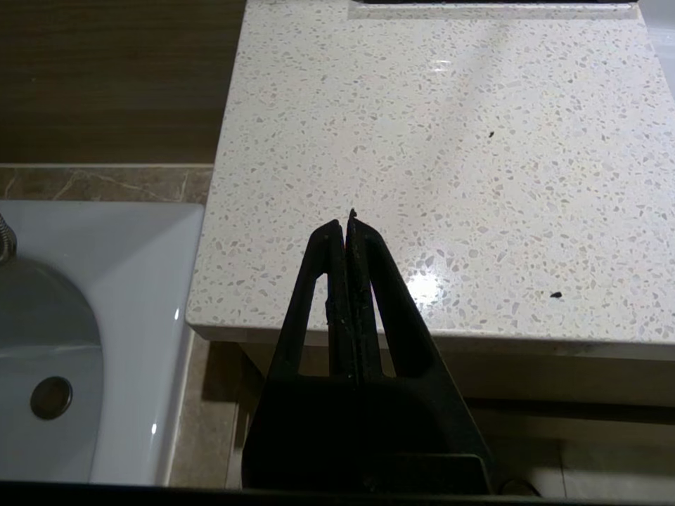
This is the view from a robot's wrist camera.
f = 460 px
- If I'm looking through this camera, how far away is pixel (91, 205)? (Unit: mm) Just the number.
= 574
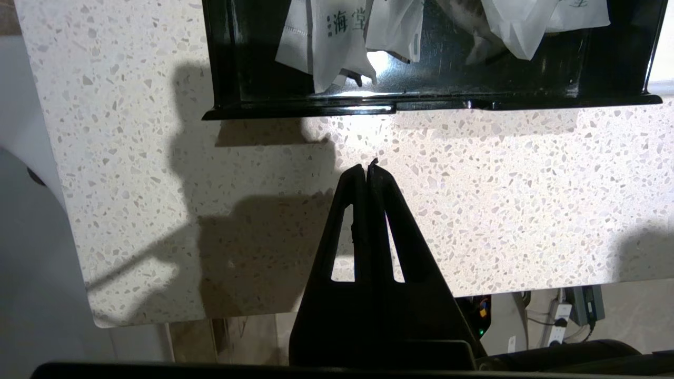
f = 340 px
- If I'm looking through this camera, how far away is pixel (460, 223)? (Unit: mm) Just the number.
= 222
